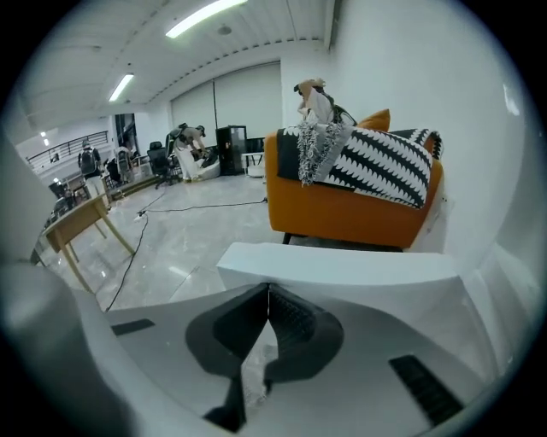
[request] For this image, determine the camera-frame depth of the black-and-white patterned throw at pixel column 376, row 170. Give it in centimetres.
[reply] 29.3 cm
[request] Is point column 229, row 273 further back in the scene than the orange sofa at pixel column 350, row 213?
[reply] no
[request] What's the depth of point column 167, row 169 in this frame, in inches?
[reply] 103.1 in
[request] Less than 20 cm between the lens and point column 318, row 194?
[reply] no
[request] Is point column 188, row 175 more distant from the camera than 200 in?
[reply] no
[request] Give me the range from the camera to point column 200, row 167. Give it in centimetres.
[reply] 261.9 cm
